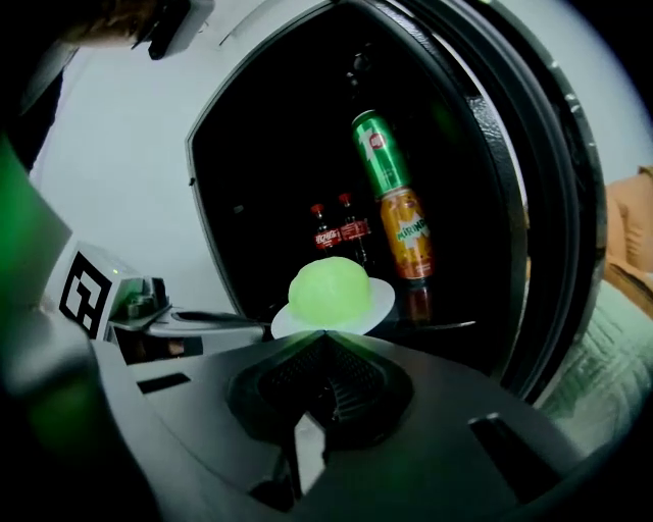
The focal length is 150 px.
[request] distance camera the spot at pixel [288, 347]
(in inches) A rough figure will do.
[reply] 3
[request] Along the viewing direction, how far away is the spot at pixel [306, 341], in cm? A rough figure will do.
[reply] 9
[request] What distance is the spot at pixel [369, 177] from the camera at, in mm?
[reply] 192
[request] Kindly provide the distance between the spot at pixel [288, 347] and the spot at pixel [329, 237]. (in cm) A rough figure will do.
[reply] 26
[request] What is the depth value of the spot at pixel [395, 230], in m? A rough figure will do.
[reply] 0.19
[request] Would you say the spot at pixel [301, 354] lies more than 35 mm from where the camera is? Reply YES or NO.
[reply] YES
